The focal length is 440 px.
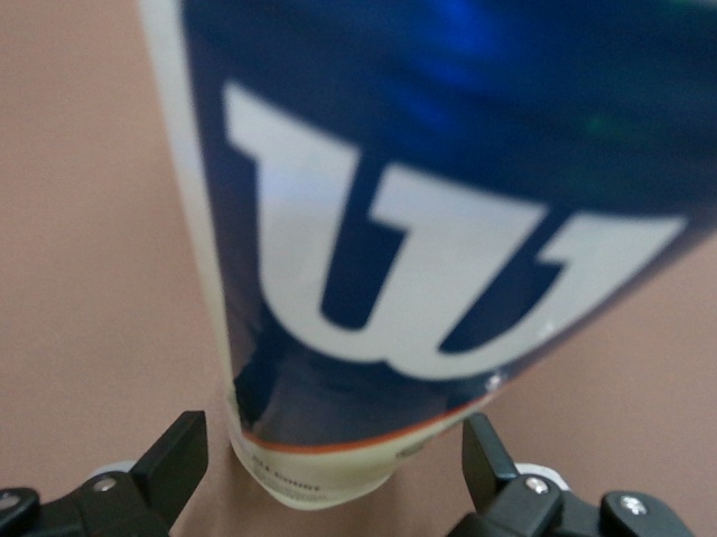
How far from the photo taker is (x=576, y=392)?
236 mm

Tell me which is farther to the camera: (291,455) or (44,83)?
(44,83)

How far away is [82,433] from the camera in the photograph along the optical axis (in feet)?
0.59

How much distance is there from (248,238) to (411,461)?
0.455 ft

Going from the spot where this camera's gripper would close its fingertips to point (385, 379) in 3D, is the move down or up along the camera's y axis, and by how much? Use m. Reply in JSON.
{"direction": "up", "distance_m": 0.032}

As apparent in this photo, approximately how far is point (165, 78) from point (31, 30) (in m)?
0.11

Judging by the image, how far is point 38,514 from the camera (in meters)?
0.10

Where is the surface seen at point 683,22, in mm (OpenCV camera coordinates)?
(94, -73, 126)

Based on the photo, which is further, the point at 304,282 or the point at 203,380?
the point at 203,380

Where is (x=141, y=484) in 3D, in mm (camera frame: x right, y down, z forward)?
(-57, 55, 112)

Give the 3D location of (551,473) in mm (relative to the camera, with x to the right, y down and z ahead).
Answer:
(86, 91, 196)

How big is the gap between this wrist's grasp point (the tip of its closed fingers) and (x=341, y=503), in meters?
0.04

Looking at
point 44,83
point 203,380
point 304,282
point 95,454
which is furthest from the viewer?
point 44,83

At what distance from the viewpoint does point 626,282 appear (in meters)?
0.28

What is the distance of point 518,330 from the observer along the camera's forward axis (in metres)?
0.16

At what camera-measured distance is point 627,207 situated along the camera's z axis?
0.494 feet

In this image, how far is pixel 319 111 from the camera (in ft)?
0.34

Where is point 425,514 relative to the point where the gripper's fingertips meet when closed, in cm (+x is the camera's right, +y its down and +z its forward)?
(3.8, 4.3, 2.4)

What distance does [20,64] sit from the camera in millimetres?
304

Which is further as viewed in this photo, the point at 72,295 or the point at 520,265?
the point at 72,295

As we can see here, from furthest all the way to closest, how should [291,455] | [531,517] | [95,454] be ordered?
1. [95,454]
2. [291,455]
3. [531,517]

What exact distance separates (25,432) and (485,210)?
0.20 m

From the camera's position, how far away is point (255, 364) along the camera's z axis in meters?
0.13

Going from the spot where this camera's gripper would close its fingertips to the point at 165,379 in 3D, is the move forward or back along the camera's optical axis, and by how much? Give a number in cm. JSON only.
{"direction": "forward", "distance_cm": 3.6}

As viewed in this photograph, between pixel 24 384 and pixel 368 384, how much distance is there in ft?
0.54

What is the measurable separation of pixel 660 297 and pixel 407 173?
264 mm

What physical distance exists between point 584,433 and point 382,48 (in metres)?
0.21
